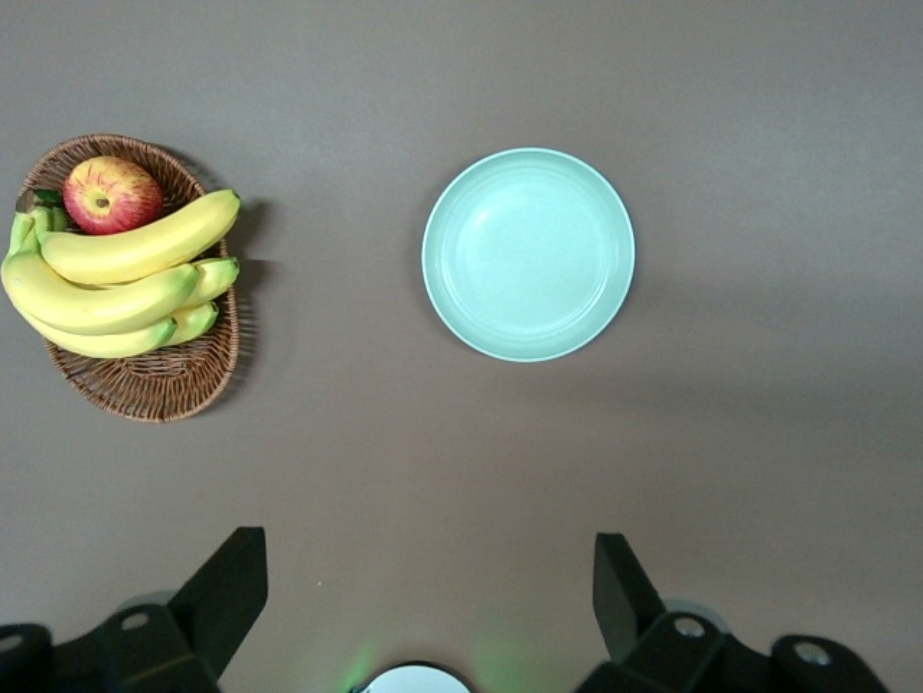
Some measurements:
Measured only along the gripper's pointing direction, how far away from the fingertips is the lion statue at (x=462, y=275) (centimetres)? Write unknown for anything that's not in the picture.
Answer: unknown
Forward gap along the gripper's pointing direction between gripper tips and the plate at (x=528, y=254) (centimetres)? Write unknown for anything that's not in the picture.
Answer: I'd say 39.5 centimeters.
